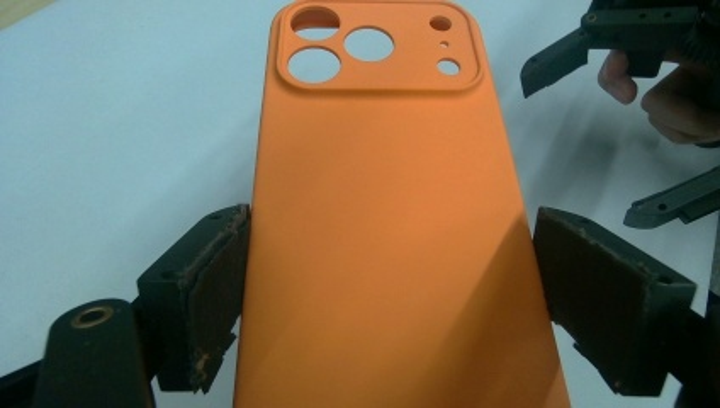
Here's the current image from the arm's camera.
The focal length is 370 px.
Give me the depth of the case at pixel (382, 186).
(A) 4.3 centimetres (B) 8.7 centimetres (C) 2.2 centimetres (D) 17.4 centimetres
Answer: B
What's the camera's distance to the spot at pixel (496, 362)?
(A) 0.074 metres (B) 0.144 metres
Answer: A
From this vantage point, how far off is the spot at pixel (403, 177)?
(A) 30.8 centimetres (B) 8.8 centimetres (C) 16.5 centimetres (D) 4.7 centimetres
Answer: B
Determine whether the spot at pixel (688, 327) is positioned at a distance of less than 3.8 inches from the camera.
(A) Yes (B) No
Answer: A
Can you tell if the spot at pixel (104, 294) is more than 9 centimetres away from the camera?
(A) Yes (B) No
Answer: A
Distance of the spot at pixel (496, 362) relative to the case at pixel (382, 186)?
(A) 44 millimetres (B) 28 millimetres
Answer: A
